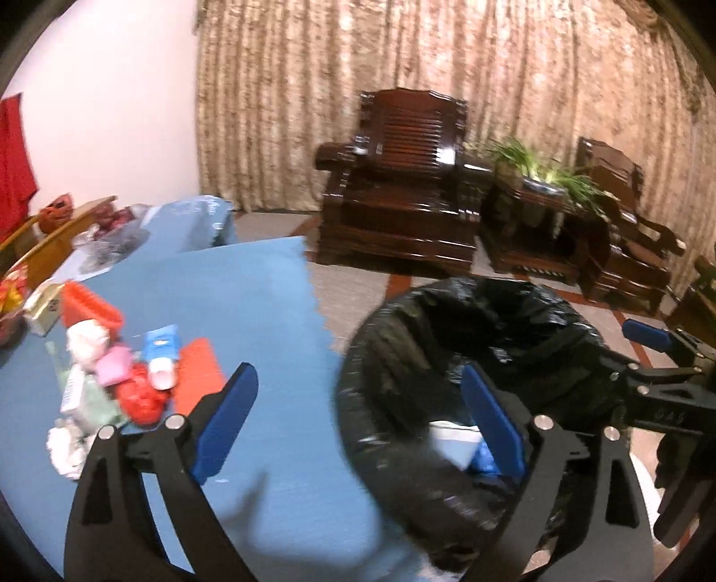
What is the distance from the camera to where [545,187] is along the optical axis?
3.904 ft

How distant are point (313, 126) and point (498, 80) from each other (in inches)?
56.02

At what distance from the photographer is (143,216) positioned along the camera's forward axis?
0.55 meters

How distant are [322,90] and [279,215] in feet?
3.55

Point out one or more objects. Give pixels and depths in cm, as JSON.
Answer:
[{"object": "cup", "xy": [452, 443], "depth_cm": 28.4}]

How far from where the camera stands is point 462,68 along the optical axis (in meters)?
1.33

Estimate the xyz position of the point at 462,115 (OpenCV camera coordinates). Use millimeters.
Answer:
(636, -1120, 1379)

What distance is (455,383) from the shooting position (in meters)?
0.39

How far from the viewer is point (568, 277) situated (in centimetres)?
136.6

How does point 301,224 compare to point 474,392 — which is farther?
point 301,224

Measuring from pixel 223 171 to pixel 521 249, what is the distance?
7.984ft

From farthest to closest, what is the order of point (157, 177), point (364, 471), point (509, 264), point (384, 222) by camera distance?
point (157, 177), point (509, 264), point (384, 222), point (364, 471)

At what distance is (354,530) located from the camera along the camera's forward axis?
154mm

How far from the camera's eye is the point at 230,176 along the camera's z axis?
82.81 inches

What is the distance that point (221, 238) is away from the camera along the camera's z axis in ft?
3.21

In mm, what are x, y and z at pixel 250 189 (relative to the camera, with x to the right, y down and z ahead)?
(-962, -915, 2149)

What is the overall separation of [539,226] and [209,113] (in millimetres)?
2934

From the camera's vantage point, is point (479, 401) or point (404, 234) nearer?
point (479, 401)
